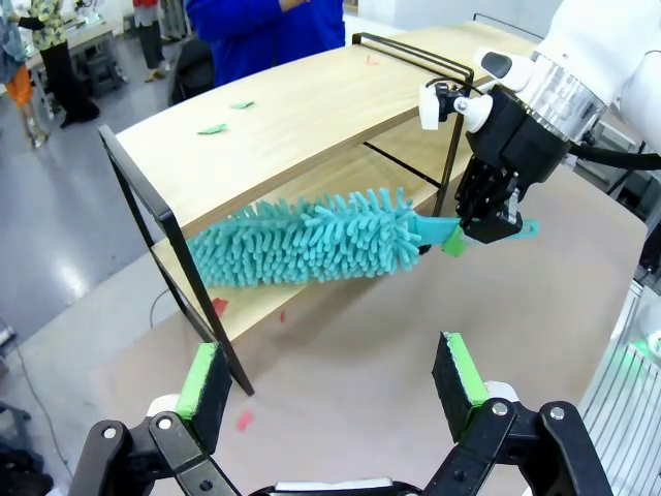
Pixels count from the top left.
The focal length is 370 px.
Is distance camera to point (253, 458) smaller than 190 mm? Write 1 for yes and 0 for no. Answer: 0
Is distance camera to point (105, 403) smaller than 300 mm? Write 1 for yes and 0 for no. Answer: 0
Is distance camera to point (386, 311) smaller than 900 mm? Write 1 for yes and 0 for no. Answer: 1
